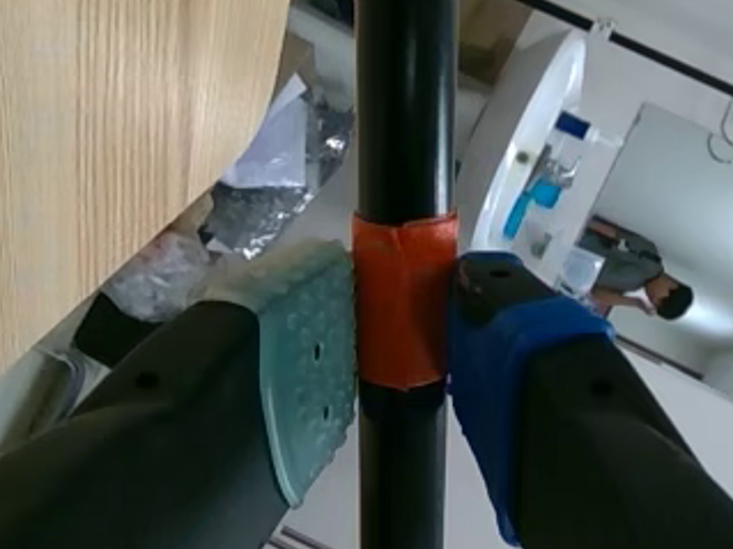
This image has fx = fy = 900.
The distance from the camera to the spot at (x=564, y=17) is one hundred forty-eight centimetres.
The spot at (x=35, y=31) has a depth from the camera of twenty-nine centimetres.
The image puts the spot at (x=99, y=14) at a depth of thirty-one centimetres.
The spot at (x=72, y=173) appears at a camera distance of thirty-five centimetres.
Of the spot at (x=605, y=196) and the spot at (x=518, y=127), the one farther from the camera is the spot at (x=605, y=196).
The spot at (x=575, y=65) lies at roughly two hundred three centimetres from the camera.
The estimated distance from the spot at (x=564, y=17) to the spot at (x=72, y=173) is one hundred twenty-eight centimetres.
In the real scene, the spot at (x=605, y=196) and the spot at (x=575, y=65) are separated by thirty-eight centimetres, point to point.
